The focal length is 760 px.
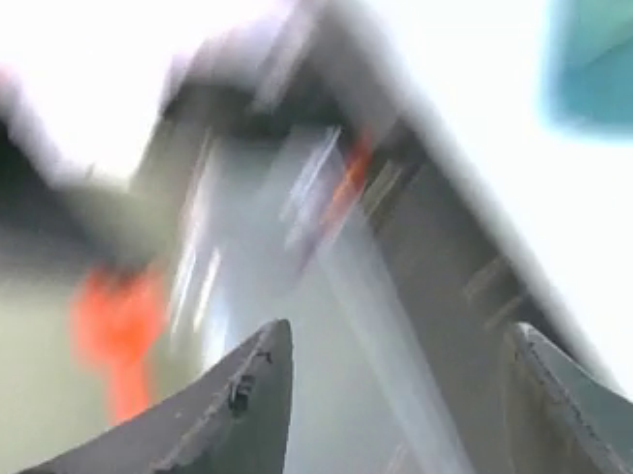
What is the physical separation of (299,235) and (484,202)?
12.04 inches

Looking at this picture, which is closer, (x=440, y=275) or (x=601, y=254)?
(x=601, y=254)

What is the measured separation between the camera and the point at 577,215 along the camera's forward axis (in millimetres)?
385

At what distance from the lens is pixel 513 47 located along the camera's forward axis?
43.0 centimetres

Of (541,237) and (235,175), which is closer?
(541,237)

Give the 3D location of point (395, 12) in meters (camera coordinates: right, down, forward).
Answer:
(0.060, -0.166, 0.560)

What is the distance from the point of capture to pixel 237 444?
100mm

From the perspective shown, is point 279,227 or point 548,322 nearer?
point 548,322

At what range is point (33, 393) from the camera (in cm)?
186.7

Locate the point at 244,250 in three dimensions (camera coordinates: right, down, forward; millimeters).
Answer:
(-81, 16, 896)

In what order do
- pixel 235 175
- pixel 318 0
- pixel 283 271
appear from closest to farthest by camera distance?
pixel 318 0
pixel 283 271
pixel 235 175

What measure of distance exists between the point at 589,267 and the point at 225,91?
275 mm

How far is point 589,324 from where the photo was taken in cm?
37.9

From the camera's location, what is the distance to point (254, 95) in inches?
20.93

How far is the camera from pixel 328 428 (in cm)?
69.9

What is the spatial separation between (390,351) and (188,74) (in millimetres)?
249

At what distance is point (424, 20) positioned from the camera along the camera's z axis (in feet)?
1.711

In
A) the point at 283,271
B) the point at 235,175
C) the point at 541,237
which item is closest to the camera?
the point at 541,237

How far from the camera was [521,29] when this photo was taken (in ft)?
1.384

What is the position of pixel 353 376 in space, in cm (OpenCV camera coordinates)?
(3.2, 11.8, 64.3)

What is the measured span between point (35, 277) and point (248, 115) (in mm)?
293

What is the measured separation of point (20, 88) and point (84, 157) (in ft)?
0.118

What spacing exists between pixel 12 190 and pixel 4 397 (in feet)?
5.719
